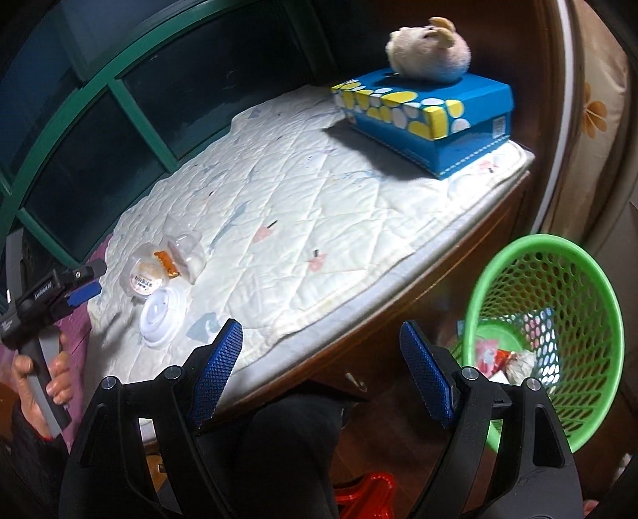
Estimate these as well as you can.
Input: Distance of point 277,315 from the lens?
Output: Point 277,315 sits about 21.3 centimeters away.
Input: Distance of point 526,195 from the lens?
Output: Point 526,195 sits about 28.2 centimeters away.
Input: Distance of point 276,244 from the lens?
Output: Point 276,244 sits about 27.4 centimeters away.
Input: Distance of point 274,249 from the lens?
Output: Point 274,249 sits about 27.0 centimeters away.
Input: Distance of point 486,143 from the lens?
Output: Point 486,143 sits about 22.7 centimeters away.
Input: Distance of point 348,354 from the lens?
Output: Point 348,354 sits about 25.9 centimeters away.
